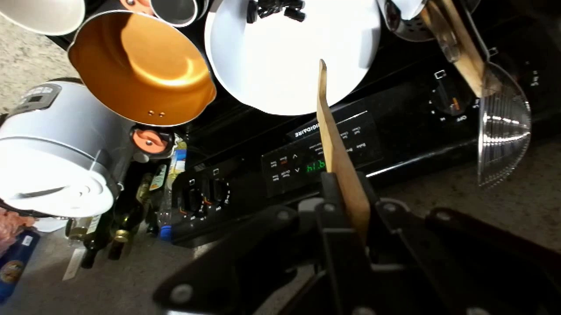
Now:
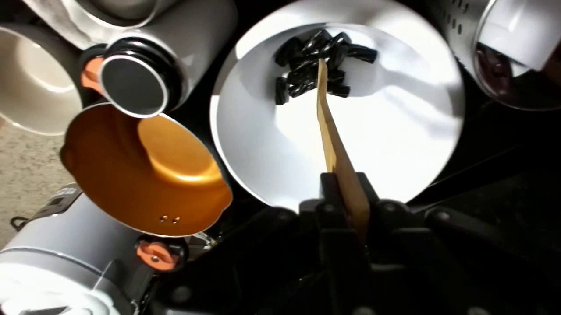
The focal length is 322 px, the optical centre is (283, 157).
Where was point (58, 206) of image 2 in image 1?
[40, 103]
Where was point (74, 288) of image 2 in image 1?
[74, 169]
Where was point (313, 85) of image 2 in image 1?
[278, 10]
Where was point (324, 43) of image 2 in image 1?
out of view
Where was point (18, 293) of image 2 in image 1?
[17, 175]
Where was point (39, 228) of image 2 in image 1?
[27, 121]
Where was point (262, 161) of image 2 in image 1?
[237, 68]
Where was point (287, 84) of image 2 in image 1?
[257, 6]
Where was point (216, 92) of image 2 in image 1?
[212, 10]
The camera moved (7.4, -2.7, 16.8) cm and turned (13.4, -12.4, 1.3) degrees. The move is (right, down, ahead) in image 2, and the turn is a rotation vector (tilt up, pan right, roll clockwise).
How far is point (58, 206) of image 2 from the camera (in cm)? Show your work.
Match in image 1: (40, 103)
Lens distortion: small
Corrected for the turn = (40, 103) rotated by (-13.4, 12.4, -1.3) degrees = (137, 185)
Shift in x = 137 - 58 = 79 px
Pixels from centre = 137 - 283 = -146 px
Depth = (focal length * move right - pixels from centre * move ahead) / shift = (322 * 7.4 - (-146) * 16.8) / 79 = (2382.8 - (-2452.8)) / 79 = 4835.6 / 79 = 61.2 cm
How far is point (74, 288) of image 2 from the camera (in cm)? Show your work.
Match in image 1: (74, 169)
Lens distortion: small
Corrected for the turn = (74, 169) rotated by (-13.4, 12.4, -1.3) degrees = (158, 245)
Shift in x = 158 - 74 = 84 px
Pixels from centre = 158 - 283 = -125 px
Depth = (focal length * move right - pixels from centre * move ahead) / shift = (322 * 7.4 - (-125) * 16.8) / 84 = (2382.8 - (-2100)) / 84 = 4482.8 / 84 = 53.4 cm
